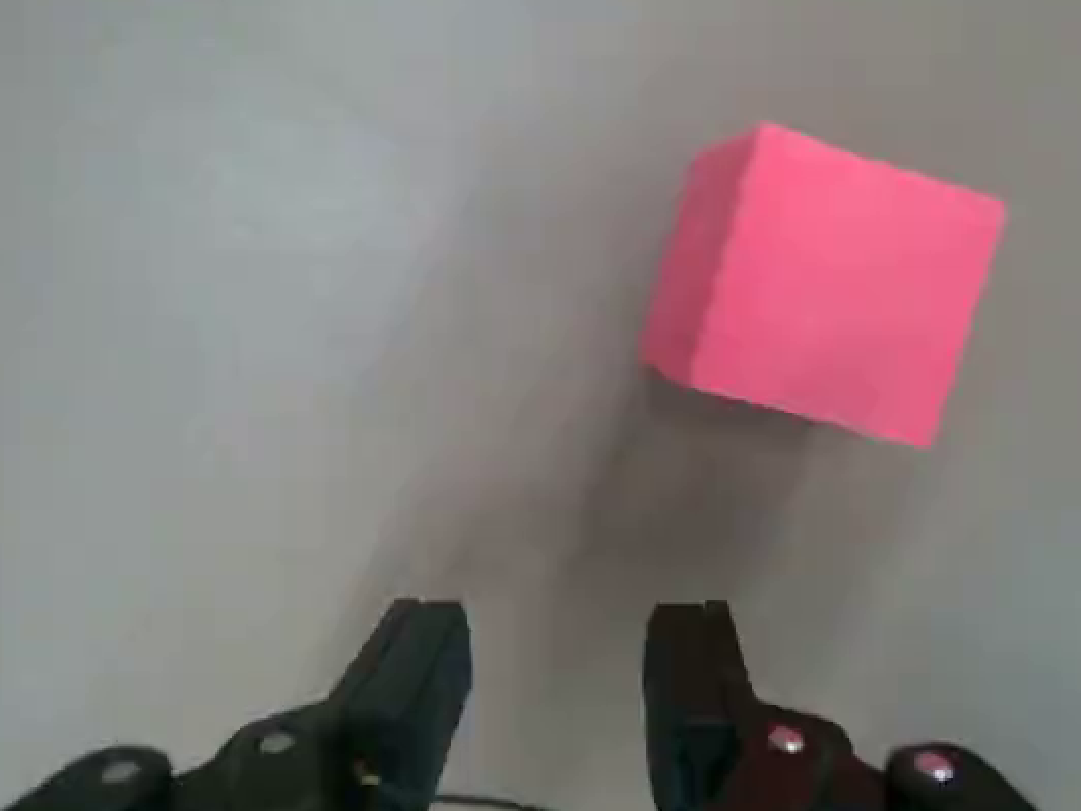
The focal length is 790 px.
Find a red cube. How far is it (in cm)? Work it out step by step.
Location: (823, 285)
Opposite edges: (780, 411), (858, 156)
Span in the image = √((858 - 780)² + (411 - 156)²) = 267 px
True span ≈ 5.8 cm
Depth = focal length × true span / span in the image = 790 × 5.8 / 267 = 17.2 cm
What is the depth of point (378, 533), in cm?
23.0
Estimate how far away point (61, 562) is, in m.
0.219
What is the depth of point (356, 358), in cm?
22.1
